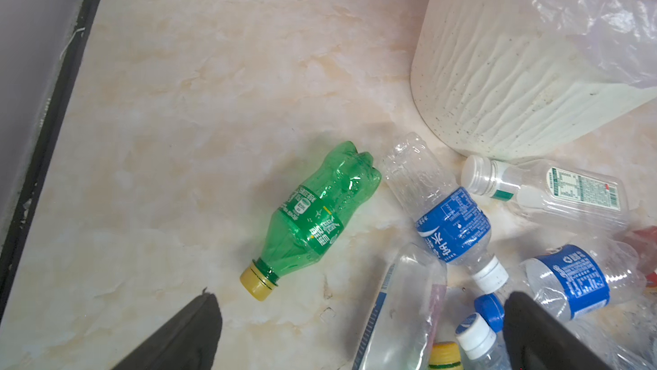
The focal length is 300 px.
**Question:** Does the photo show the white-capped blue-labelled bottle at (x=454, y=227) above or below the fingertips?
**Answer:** above

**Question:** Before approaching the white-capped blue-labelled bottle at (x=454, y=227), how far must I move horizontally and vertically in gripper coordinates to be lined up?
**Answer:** 9.4 cm right, 10.9 cm down

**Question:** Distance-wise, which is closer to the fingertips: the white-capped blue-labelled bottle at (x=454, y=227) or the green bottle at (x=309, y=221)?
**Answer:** the green bottle

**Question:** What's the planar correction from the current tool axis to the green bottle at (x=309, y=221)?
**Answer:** 4.1 cm left, 9.7 cm down

